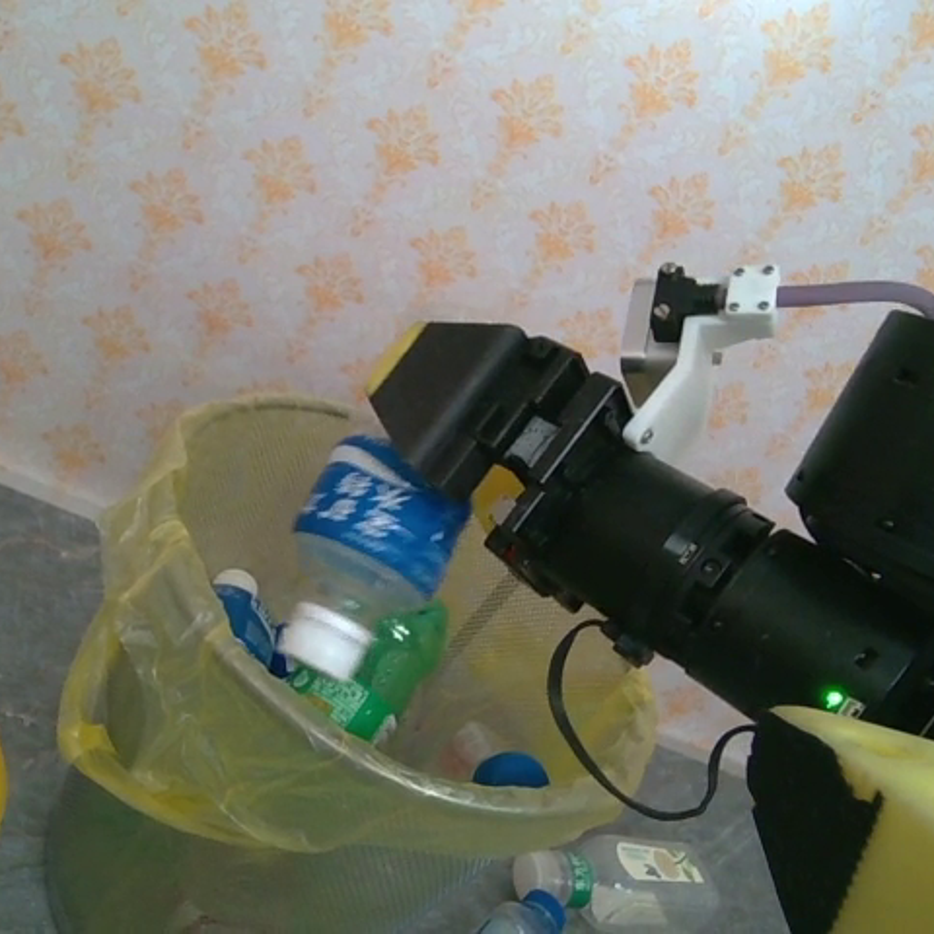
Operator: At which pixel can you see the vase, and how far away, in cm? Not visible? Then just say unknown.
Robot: unknown
